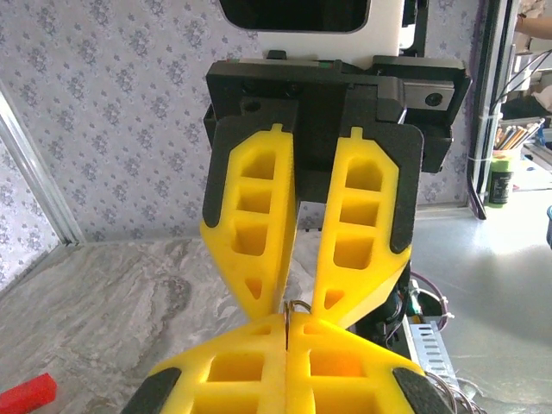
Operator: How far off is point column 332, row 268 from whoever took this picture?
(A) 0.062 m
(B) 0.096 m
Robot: B
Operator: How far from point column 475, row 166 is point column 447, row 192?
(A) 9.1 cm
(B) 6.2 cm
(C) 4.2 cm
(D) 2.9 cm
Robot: A
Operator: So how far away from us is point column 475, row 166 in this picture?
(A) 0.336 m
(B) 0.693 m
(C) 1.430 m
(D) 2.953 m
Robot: B
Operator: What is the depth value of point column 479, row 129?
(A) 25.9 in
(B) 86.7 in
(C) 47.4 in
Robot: A
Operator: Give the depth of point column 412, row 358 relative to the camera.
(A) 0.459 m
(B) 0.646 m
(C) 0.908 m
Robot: A
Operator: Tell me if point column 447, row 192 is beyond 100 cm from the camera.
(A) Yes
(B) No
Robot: B
